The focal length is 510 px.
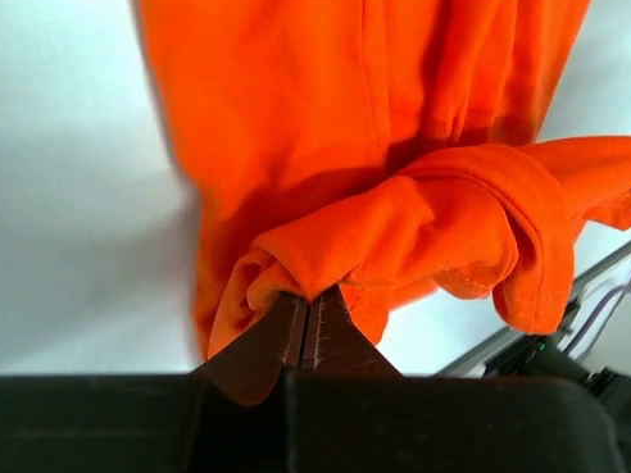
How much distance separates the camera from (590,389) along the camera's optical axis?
0.481 metres

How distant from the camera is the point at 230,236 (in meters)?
0.171

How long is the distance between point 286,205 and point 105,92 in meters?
0.072

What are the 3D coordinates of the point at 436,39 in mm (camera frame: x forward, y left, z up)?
(189, -46, 75)

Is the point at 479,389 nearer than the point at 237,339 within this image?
Yes

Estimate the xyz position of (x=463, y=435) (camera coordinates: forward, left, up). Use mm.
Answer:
(31, -9, -13)

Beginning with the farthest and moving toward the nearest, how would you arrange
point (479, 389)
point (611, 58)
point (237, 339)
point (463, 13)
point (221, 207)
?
point (611, 58), point (463, 13), point (221, 207), point (237, 339), point (479, 389)

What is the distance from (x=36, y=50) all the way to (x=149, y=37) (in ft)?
0.085

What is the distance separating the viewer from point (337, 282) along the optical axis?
0.139 m

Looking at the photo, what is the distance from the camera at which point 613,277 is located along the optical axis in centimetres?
62.9

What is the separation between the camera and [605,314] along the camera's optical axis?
72.0cm

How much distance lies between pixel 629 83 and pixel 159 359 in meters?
0.349

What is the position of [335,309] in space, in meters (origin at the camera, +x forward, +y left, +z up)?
(0.116, -0.005, -0.017)

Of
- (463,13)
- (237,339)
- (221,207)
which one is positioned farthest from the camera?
(463,13)

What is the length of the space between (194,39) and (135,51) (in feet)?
0.051

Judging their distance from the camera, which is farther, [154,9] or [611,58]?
[611,58]

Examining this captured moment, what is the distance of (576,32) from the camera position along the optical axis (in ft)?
0.787

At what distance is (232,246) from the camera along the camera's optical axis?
174 mm

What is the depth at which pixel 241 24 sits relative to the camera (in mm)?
138

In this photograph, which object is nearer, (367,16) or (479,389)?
(479,389)

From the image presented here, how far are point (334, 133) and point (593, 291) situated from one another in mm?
549

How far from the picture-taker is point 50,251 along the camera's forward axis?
14.3 centimetres

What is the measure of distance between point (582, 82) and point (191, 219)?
0.254 m
